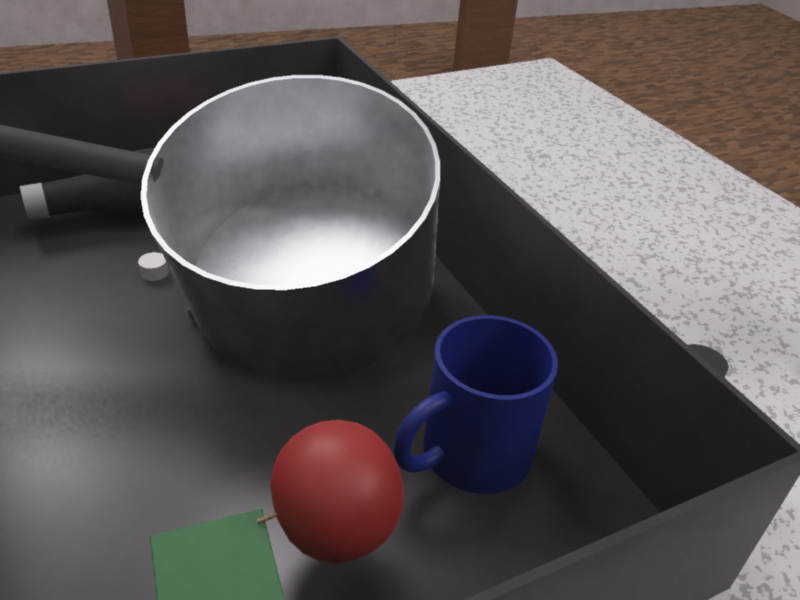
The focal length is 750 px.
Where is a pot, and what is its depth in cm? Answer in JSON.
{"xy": [285, 218], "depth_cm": 62.9}
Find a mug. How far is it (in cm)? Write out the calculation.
Pixel: (477, 422)
Opposite edges: (452, 485), (508, 319)
Span in pixels = √((508 − 452)² + (485 − 319)²) = 175 px
Actual span ≈ 11.2 cm
Depth = focal length × actual span / span in pixels = 750 × 11.2 / 175 = 48.0 cm
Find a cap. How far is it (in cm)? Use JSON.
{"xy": [153, 266], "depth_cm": 62.4}
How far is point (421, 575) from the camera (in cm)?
43.3
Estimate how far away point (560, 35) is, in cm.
357.4
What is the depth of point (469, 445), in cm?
45.5
